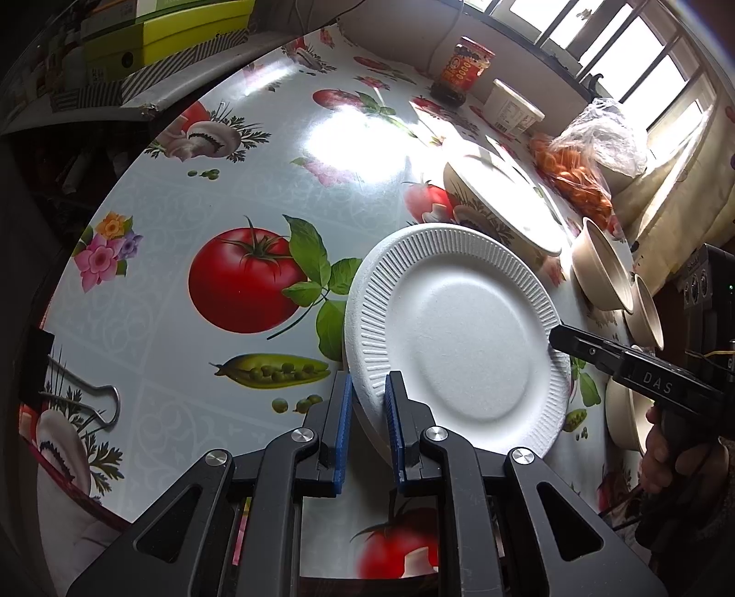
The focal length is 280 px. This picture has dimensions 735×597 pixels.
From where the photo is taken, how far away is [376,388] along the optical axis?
0.418 ft

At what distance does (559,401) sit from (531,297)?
84 mm

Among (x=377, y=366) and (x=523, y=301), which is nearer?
(x=377, y=366)

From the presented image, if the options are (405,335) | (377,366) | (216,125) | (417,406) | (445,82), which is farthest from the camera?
(445,82)

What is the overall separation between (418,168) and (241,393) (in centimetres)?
24.0

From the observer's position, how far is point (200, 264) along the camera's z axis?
0.140 meters

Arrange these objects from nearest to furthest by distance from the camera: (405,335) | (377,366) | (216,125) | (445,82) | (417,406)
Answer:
(417,406) → (377,366) → (405,335) → (216,125) → (445,82)

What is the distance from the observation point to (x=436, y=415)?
140 mm

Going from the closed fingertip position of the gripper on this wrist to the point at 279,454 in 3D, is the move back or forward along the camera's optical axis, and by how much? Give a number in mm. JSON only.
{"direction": "back", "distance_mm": 62}

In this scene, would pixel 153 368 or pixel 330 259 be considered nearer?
pixel 153 368

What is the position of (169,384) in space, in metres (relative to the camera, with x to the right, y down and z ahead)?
(-0.096, 0.037, 0.111)

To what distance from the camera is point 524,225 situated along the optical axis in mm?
272

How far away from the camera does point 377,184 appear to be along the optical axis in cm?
21.4

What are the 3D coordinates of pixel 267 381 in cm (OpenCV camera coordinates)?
(-4.8, 3.6, 12.9)

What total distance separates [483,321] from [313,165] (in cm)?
17.4

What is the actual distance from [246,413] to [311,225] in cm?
12.0

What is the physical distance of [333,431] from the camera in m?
0.081

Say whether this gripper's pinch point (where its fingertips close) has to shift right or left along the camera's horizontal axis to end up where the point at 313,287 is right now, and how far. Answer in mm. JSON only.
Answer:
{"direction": "left", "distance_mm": 29}

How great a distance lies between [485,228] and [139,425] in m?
0.295

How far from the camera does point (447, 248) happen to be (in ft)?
0.610

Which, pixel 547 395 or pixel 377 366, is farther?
pixel 547 395

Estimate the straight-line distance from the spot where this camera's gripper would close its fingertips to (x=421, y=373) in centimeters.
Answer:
3.7

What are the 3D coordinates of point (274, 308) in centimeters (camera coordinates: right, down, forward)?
(-4.9, 0.1, 14.6)

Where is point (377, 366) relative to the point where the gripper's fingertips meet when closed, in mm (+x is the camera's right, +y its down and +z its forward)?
(6, -6, 5)

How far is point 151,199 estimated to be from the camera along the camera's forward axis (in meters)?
0.142

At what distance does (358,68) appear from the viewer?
1.131 ft

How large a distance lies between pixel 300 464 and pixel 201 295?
0.108 metres
